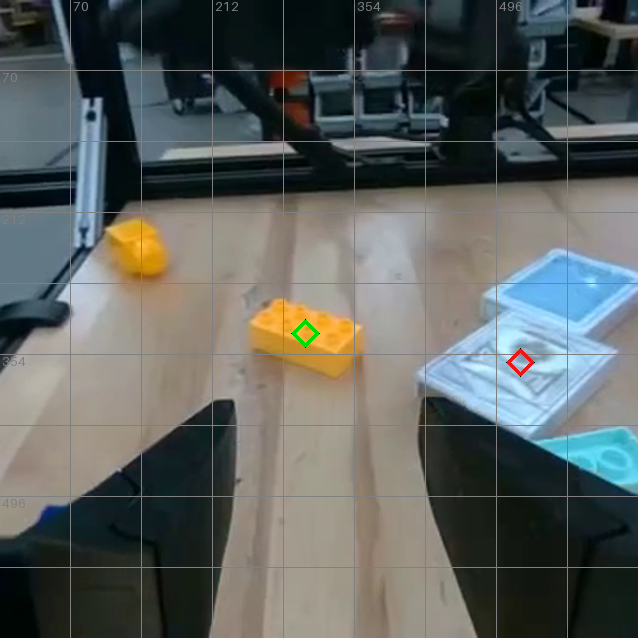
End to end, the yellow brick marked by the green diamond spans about 2.7 in.
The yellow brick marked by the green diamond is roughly 1.4 in across.
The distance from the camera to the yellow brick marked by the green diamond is 13.3 in.
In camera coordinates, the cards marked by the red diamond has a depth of 12.0 in.
